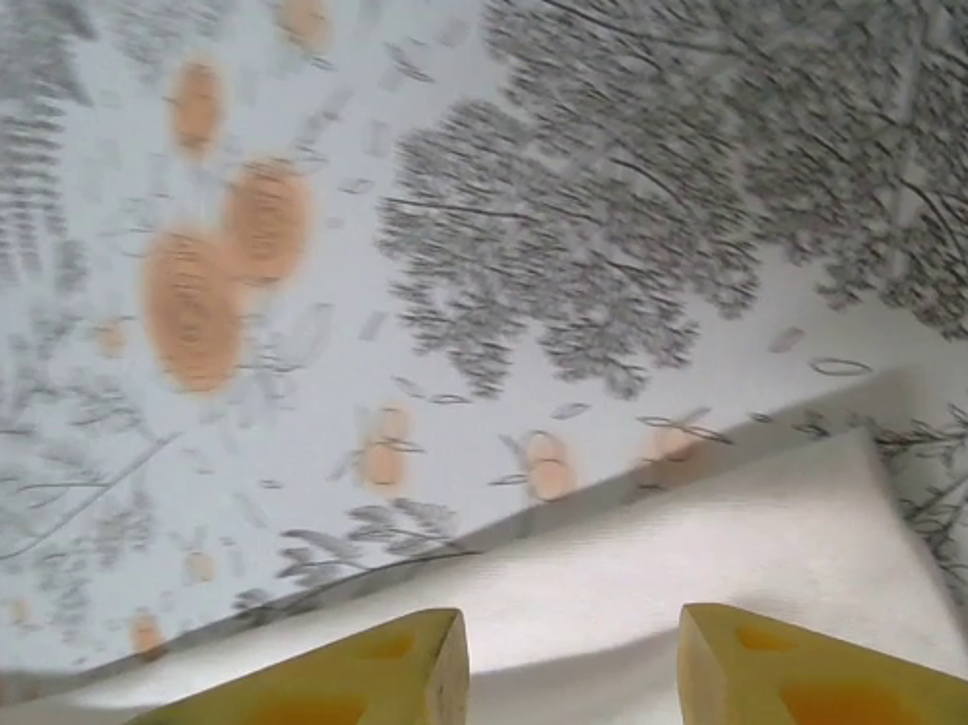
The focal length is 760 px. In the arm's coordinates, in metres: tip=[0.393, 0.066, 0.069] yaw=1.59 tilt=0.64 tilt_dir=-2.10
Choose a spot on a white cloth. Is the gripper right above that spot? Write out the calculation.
White cloth: pixel (798, 537)
Where the gripper would land: (722, 518)
Error right in the picture ≈ 0.013 m
Error up in the picture ≈ -0.001 m
Picture right, in the arm's axes = (cos(yaw), sin(yaw)) = (cos(1.59), sin(1.59)) = (-0.019, 1.000)
Picture up, in the arm's axes = (-sin(yaw), cos(yaw)) = (-1.000, -0.019)
Move = error right × picture right + error up × picture up = 0.013 × (-0.019, 1.000) + (-0.001) × (-1.000, -0.019) = (0.001, 0.013) m
Goal = tip + move = (0.393, 0.066) + (0.001, 0.013) = (0.394, 0.079) m
Distance to move = √(0.001² + 0.013²) = 0.013 m
Lined up (within 0.02 m)? 0.013 < 0.02, so yes
